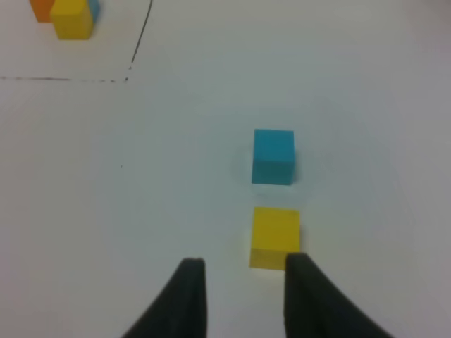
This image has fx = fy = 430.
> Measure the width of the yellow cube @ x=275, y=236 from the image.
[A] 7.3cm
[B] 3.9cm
[B]
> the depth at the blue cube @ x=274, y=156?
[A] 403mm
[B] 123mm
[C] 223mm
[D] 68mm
[A]
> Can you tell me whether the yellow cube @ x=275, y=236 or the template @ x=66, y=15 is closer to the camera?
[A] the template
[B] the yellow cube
[B]
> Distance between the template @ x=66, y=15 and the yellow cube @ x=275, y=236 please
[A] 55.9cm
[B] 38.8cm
[B]
